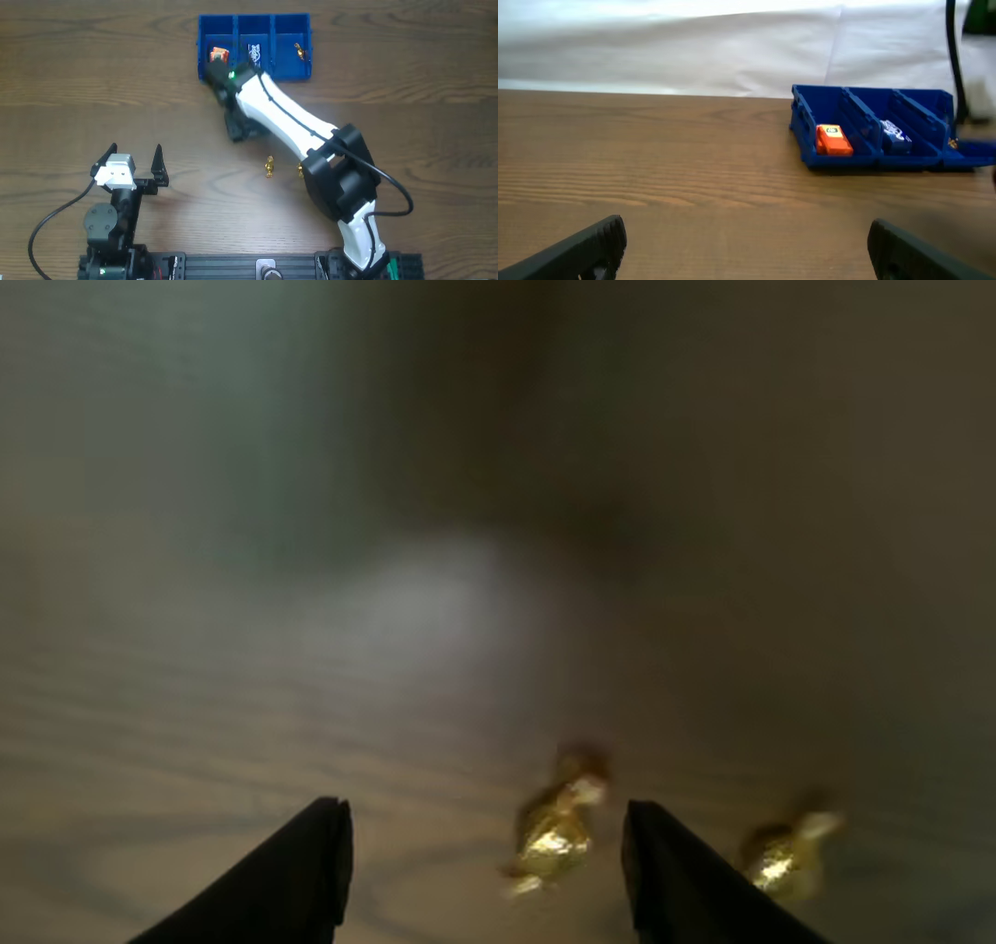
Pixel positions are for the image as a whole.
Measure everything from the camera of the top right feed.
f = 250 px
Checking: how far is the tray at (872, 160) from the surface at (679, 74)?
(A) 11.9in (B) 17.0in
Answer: (B)
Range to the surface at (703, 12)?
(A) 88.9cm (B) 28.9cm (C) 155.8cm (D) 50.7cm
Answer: (D)
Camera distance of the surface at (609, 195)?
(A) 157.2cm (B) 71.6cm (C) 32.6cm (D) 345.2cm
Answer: (C)
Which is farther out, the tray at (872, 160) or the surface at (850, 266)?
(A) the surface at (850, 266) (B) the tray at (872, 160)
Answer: (B)
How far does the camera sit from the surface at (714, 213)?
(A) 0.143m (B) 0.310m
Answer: (B)
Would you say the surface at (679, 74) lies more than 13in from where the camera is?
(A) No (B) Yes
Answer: (B)
